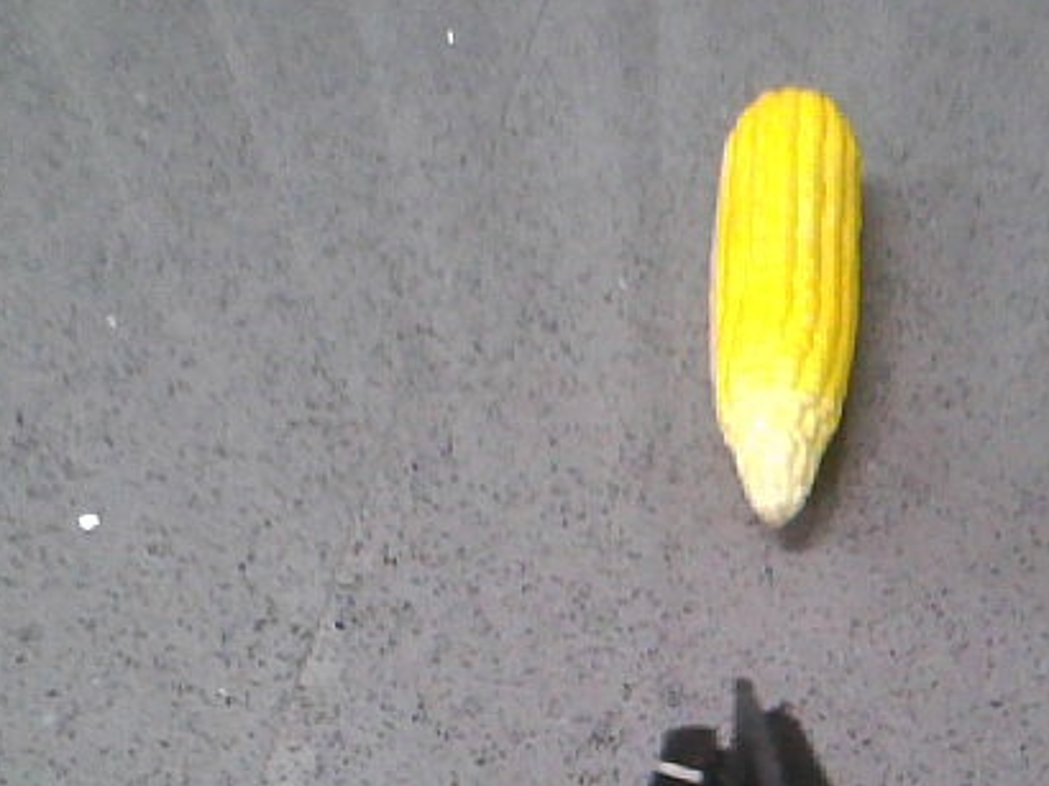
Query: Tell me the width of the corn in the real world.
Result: 4.5 cm
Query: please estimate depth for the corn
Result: 41.4 cm
